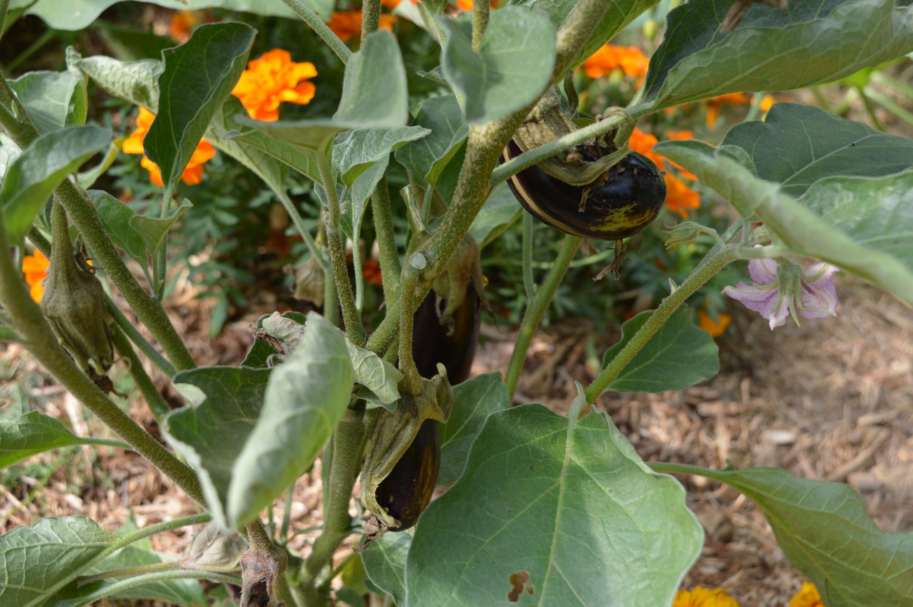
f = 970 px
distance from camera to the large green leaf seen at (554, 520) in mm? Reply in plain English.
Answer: Looks like 451 mm.
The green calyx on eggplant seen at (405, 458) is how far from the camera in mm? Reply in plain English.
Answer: That's 489 mm.
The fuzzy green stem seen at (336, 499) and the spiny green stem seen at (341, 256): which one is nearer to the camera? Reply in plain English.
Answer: It's the spiny green stem.
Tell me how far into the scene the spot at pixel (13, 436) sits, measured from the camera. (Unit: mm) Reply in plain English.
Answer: It's roughly 463 mm from the lens.
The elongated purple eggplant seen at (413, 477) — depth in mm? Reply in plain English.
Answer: That's 493 mm.
